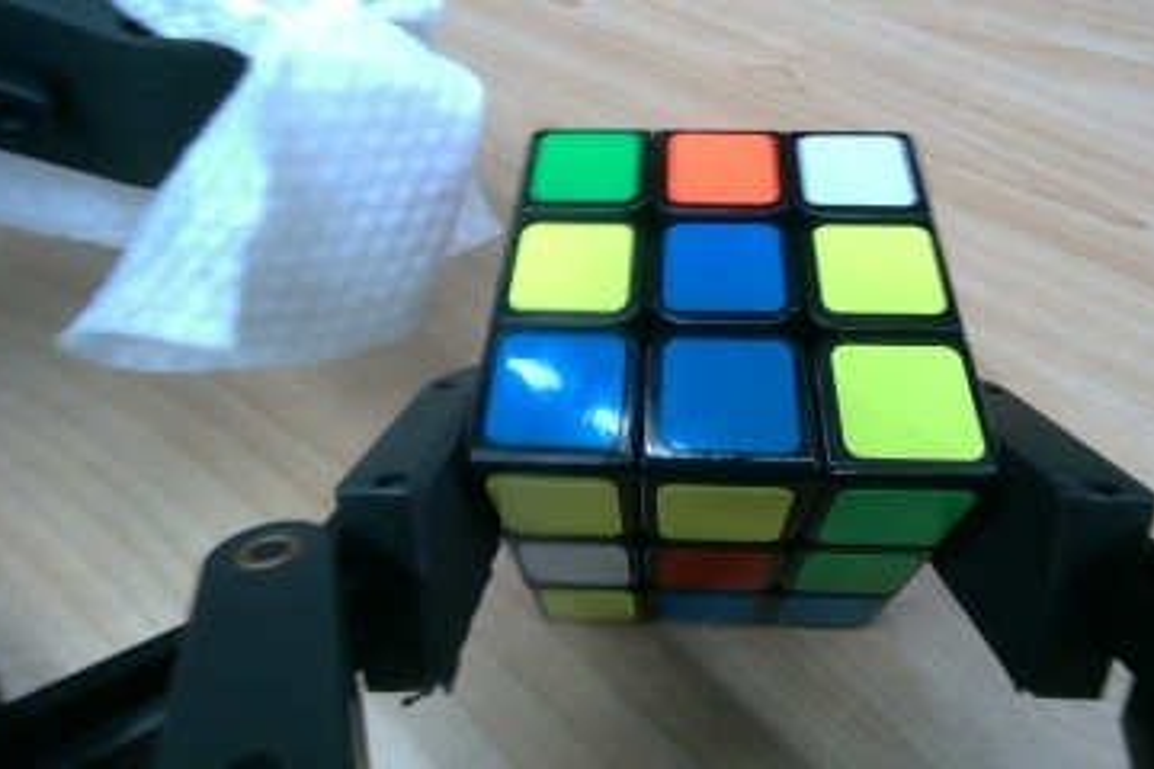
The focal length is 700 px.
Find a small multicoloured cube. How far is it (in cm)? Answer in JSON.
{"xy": [735, 453], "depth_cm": 6.3}
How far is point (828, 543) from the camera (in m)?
0.075
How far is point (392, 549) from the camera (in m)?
0.063
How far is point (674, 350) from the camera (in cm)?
6.8
